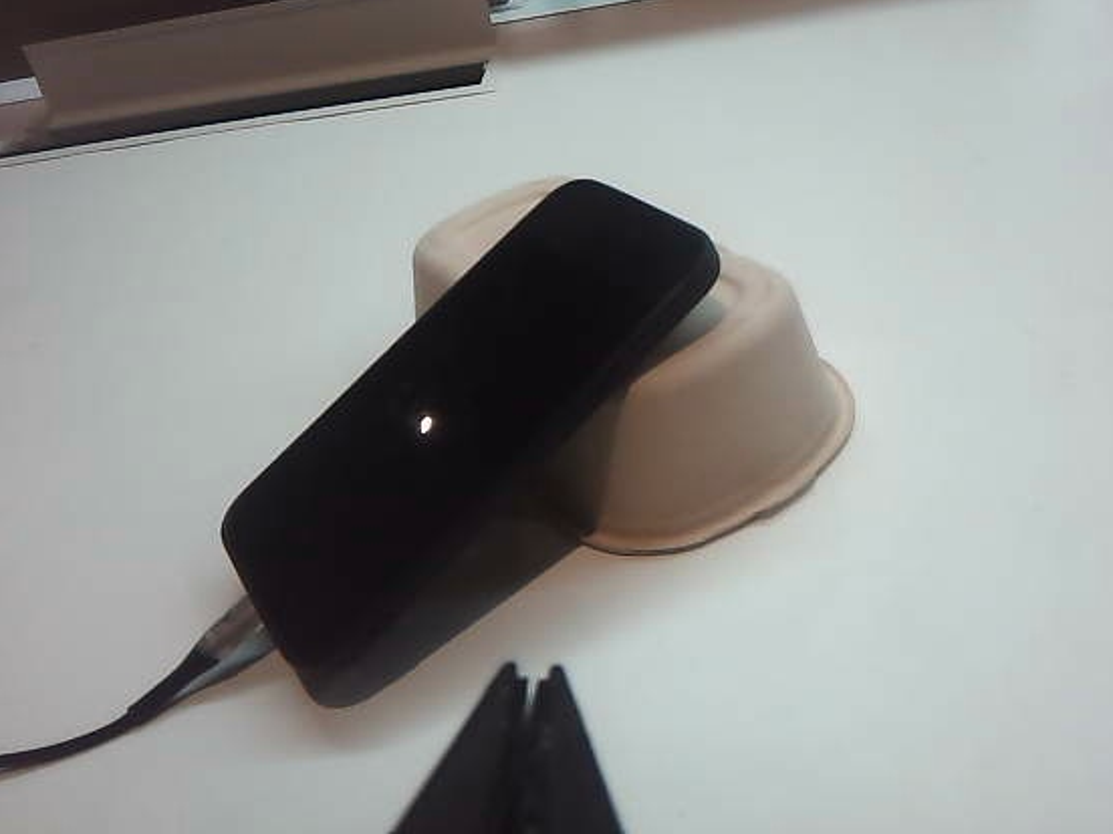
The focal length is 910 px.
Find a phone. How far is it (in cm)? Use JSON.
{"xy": [388, 530], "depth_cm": 24.9}
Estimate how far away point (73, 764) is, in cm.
24.7
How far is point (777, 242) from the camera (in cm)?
40.4
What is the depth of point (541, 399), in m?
0.254
